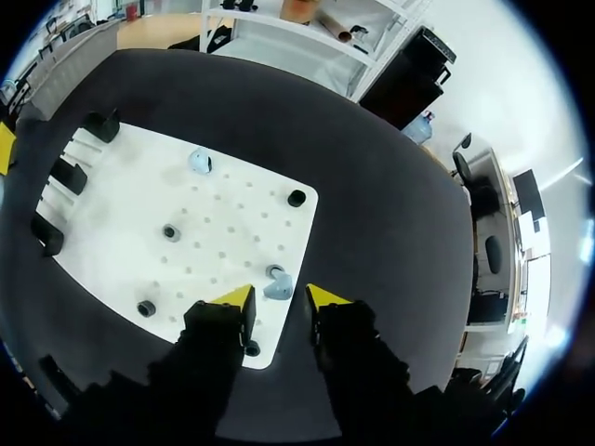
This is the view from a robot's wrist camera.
The estimated depth of the blue earbud at (277, 285) from the camera is 4 inches.
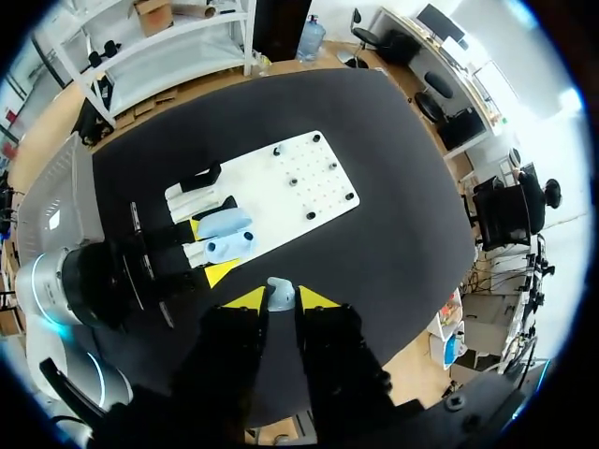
The estimated depth of the spot at (218, 175) from the camera is 11 inches.
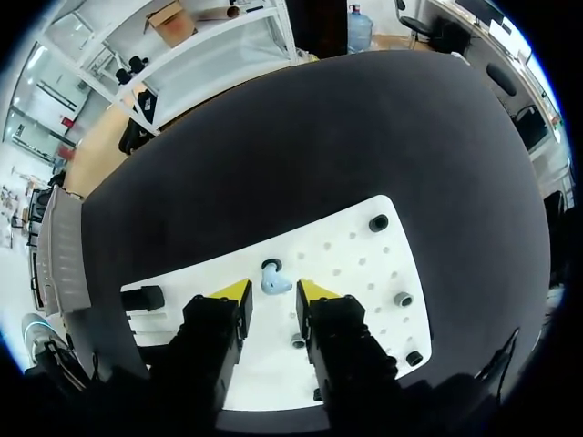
The estimated depth of the spot at (304, 257) from the camera is 5 inches.
